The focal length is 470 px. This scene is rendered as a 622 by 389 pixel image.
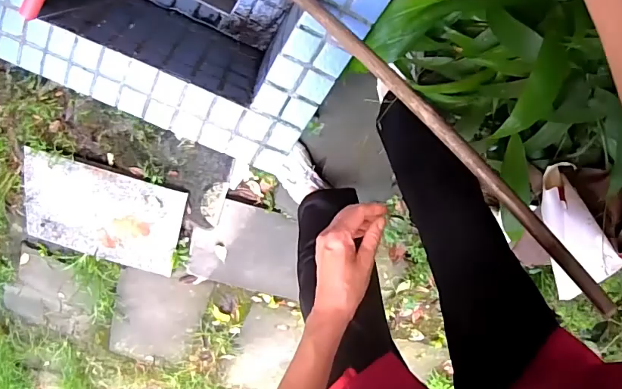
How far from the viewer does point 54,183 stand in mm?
1163

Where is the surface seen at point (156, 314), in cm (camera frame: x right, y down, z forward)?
(-54.8, 41.1, 152.6)

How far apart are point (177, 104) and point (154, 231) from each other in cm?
65.1

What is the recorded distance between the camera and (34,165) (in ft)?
3.711

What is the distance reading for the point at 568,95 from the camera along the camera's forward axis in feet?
1.953

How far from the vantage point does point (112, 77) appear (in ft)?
2.211

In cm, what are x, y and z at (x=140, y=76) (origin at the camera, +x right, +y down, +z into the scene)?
(-26.9, -18.1, 67.2)

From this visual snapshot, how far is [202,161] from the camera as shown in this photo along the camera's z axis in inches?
44.90

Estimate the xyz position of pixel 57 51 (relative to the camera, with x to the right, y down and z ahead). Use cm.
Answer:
(-41.6, -22.8, 64.3)

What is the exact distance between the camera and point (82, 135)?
112.0cm

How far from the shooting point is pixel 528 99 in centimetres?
48.2

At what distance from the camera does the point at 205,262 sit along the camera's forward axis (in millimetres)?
1337

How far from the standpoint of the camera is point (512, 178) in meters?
0.755
